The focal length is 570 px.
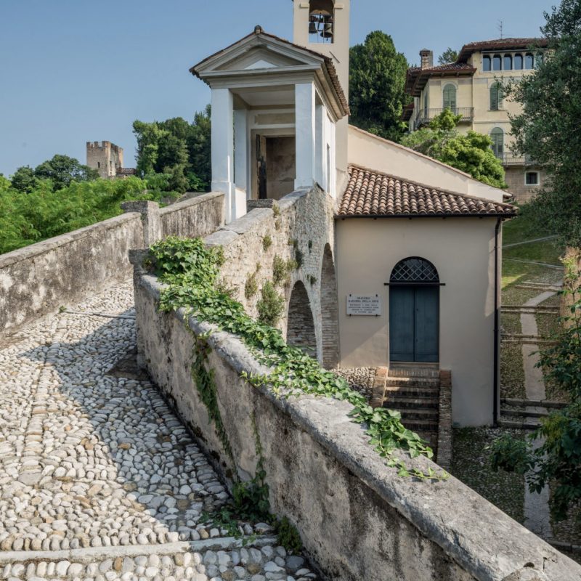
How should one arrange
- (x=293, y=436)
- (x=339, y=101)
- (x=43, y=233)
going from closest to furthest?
(x=293, y=436) < (x=43, y=233) < (x=339, y=101)

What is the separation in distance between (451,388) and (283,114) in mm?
8405

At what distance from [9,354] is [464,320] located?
39.9 ft

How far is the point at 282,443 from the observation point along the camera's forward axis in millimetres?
3439

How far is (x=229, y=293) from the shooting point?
20.4 feet

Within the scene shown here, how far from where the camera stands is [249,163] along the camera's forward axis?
45.5 feet

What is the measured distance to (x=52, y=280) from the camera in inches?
305

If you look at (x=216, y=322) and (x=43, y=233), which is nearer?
(x=216, y=322)

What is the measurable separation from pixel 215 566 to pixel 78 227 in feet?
30.2

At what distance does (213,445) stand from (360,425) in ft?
5.34

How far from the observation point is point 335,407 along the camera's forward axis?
11.0 feet

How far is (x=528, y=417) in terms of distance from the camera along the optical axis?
596 inches

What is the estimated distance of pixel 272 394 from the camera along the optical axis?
3.48m

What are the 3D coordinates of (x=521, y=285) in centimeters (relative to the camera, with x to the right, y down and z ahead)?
(944, -19, 2345)

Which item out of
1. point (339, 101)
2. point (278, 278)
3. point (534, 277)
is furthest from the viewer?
point (534, 277)

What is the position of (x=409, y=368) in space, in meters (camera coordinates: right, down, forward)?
(3.31, 2.18, 15.98)

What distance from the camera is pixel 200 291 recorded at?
526 cm

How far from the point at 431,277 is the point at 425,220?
157cm

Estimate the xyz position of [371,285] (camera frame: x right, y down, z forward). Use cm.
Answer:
(226, -13, 1598)

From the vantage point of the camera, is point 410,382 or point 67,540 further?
point 410,382

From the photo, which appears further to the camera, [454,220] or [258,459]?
[454,220]

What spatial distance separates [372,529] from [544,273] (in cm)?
2453

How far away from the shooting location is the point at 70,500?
3791 mm
